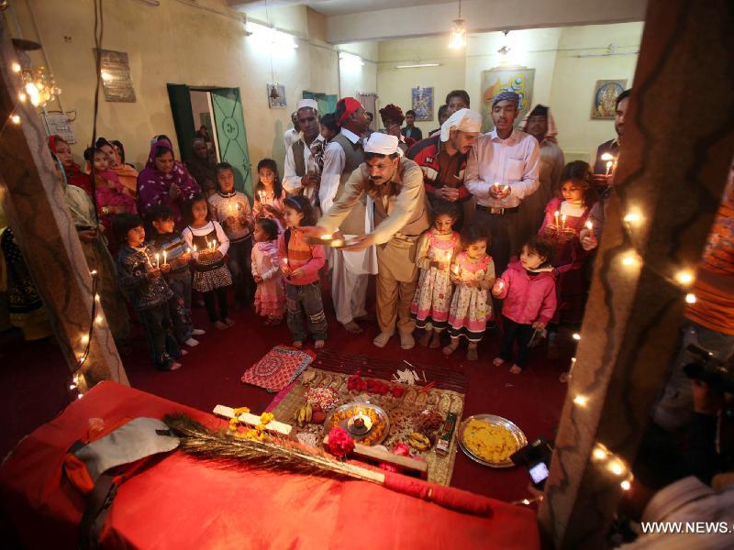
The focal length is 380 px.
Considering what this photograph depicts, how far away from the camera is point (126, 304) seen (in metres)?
4.46

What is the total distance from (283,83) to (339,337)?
619 centimetres

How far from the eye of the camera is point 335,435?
192cm

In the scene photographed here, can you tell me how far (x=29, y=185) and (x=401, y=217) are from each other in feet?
6.85

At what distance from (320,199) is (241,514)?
3540 millimetres

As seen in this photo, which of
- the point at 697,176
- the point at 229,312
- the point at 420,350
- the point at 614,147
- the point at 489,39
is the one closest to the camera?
the point at 697,176

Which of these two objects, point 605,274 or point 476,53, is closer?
point 605,274

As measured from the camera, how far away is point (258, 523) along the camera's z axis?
1.50 meters

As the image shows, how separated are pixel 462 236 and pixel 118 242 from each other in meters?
3.55

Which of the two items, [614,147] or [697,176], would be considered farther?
[614,147]

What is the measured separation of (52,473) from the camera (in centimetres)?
165

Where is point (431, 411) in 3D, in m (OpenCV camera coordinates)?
(0.54, 1.14, 3.21)

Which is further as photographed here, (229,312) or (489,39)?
(489,39)

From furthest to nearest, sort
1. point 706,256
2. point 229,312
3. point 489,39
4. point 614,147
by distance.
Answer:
point 489,39, point 229,312, point 614,147, point 706,256

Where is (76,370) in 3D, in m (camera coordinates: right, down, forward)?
(-1.77, 0.58, 2.35)

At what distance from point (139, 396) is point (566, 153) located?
42.2ft

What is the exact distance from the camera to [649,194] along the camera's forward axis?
1019 mm

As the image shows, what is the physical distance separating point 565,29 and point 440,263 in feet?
34.9

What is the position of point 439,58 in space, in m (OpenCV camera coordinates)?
(2.35, -6.98, 12.31)

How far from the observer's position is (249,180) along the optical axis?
746cm

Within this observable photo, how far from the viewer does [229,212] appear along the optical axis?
181 inches

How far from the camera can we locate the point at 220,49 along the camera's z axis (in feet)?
21.1

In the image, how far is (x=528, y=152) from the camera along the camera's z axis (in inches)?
151
